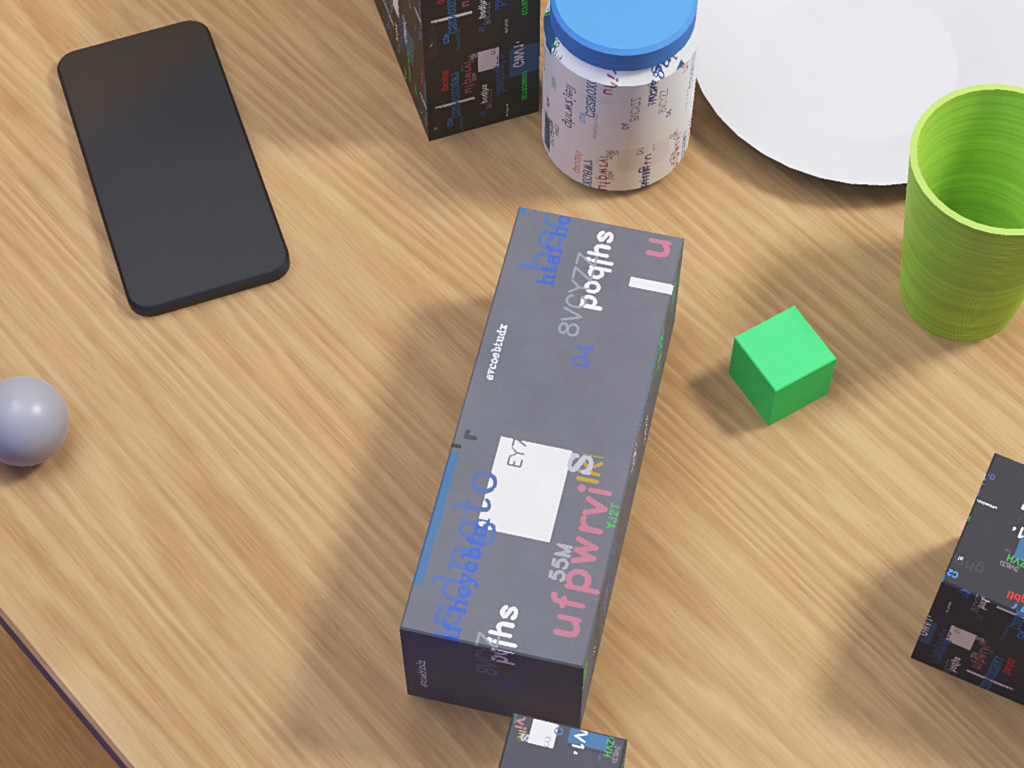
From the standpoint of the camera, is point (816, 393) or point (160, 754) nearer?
point (160, 754)

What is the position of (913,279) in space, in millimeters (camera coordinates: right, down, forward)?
(180, -47, 949)

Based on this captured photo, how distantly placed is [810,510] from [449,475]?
0.172 metres

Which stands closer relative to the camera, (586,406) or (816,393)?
(586,406)

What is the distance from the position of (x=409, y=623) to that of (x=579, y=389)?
12.5cm

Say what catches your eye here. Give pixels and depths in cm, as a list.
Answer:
- phone [172,169]: 101.1 cm
- cup [981,185]: 96.1 cm

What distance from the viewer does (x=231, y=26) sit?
1.065 metres

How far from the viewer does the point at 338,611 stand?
2.969 ft

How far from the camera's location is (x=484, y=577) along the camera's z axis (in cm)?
83.6

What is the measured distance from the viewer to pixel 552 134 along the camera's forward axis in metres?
0.998

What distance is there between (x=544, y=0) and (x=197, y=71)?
17.9 centimetres

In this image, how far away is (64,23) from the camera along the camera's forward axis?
1.067m

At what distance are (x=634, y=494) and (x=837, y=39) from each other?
0.275 m

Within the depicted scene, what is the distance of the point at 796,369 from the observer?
92.7 cm

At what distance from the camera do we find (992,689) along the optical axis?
34.73 inches

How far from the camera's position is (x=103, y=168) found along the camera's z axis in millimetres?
1012

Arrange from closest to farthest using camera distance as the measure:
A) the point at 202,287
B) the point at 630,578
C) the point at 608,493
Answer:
the point at 608,493 < the point at 630,578 < the point at 202,287

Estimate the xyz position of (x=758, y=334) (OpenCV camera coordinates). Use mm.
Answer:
(109, -22, 936)
